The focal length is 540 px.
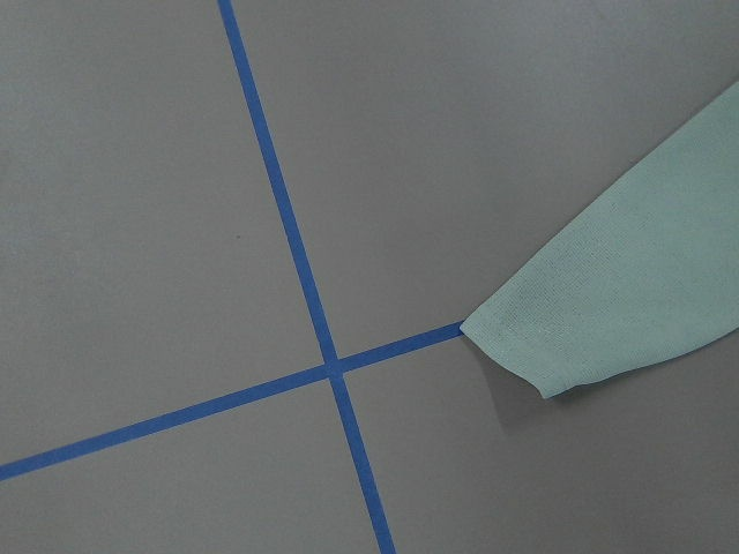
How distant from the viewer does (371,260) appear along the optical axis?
0.395 m

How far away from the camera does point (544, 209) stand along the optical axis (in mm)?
400

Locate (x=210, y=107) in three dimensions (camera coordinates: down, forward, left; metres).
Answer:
(-0.132, 0.413, 0.122)

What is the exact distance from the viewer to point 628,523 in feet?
1.209

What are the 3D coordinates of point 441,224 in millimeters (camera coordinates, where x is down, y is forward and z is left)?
(-41, 398, -53)

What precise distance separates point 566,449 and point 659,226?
6.94 inches

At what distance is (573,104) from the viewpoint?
0.410 metres

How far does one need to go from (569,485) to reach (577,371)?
0.263ft

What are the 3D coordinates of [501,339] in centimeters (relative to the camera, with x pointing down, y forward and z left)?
(4.3, 38.2, -9.4)

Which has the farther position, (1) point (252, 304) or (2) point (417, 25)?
(2) point (417, 25)

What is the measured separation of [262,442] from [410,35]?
0.327 m

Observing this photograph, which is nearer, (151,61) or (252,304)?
(252,304)

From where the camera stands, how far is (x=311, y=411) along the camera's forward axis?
0.381 meters

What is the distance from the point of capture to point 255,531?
0.370 m

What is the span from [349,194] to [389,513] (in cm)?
22.9

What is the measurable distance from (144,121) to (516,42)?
29.4 cm

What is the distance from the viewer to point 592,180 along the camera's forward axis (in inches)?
15.85

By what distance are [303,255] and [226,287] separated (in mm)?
60

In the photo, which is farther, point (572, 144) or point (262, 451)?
point (572, 144)

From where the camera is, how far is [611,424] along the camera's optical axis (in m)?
0.378

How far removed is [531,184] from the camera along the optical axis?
402 mm
